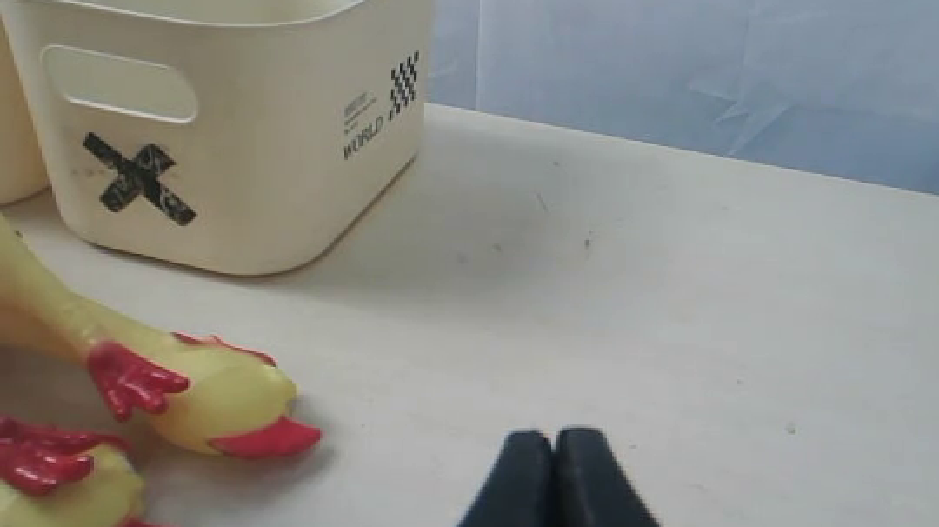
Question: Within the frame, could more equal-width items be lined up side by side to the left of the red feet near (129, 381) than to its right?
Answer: no

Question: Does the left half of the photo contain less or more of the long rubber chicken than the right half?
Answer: more

